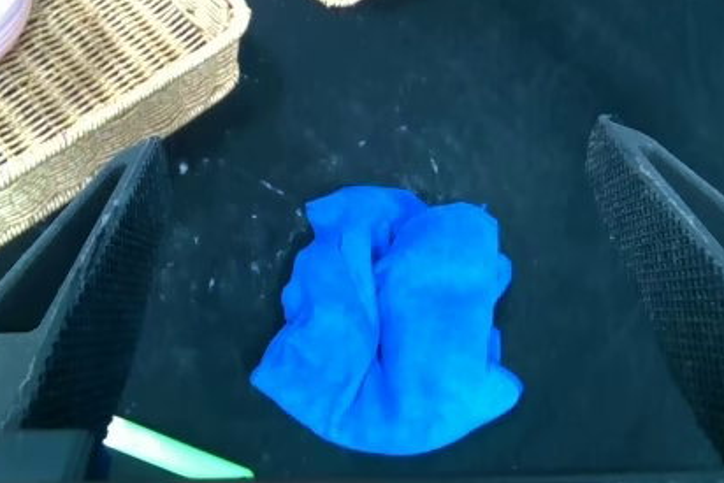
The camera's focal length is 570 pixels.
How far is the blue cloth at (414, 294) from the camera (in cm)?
32.3
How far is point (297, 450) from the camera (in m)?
0.315
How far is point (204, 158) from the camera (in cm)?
38.0
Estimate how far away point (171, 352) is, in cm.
32.4
